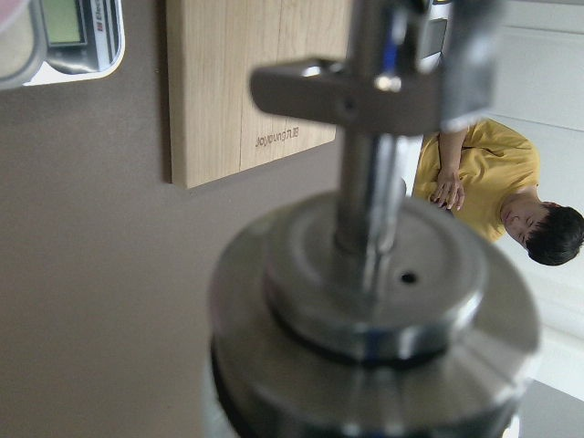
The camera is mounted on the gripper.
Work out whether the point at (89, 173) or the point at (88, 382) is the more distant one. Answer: the point at (88, 382)
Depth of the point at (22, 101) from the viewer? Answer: 22.9 centimeters
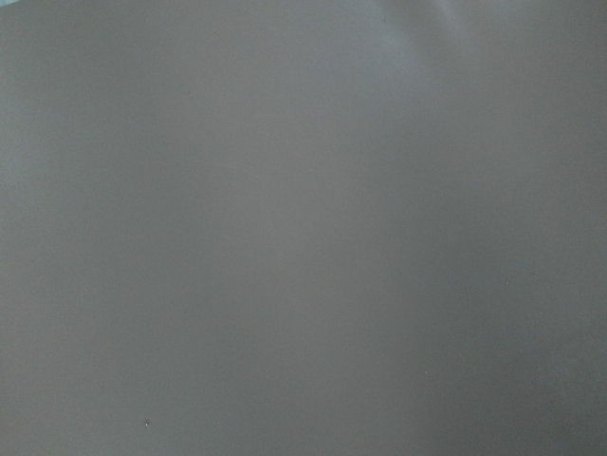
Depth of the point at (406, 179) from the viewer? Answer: 41.9 centimeters
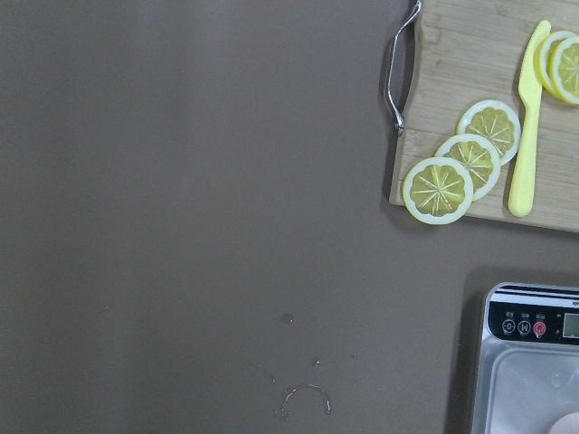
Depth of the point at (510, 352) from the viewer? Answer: 35.0 centimeters
